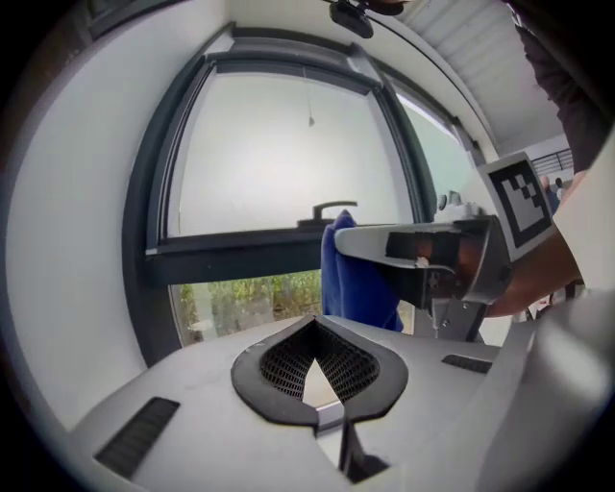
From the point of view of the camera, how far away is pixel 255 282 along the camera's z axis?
0.39m

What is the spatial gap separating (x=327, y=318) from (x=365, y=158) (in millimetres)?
578

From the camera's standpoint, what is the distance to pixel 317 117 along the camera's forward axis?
43.0 cm

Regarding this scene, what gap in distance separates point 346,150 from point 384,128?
1.002 feet

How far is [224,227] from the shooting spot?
1.134 ft

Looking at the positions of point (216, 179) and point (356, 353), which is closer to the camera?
point (356, 353)

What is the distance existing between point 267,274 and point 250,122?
18.61 inches

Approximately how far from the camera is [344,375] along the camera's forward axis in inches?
2.76

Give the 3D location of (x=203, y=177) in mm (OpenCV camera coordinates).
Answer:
(-301, -189, 328)

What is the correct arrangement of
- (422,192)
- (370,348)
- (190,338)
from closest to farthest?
(370,348)
(190,338)
(422,192)

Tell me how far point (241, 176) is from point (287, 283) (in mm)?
335

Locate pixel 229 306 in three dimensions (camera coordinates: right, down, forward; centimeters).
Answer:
(-24.0, 17.7, 37.2)

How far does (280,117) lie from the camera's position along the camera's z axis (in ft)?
1.29

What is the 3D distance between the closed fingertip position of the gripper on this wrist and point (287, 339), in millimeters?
42

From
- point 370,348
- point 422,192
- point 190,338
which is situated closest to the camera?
point 370,348

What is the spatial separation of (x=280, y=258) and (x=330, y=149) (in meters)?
0.40

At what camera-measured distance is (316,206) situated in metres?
0.40

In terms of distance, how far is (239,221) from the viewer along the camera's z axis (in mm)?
359

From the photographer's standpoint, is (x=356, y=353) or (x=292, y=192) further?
(x=292, y=192)

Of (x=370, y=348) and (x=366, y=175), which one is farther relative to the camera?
(x=366, y=175)

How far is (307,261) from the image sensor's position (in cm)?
34.5

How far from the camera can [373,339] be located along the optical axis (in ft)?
0.22

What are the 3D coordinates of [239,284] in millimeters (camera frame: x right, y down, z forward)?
(-201, 112, 376)

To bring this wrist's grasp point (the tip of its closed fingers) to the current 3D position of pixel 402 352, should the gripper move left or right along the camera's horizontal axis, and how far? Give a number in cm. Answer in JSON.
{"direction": "right", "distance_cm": 3.5}

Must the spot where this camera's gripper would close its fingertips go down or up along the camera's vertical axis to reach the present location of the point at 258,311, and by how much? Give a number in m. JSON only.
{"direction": "down", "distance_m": 0.143}

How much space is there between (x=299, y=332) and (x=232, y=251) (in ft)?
0.88

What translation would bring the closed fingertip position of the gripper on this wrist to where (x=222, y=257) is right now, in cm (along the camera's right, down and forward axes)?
(-20.1, -2.7, 17.6)
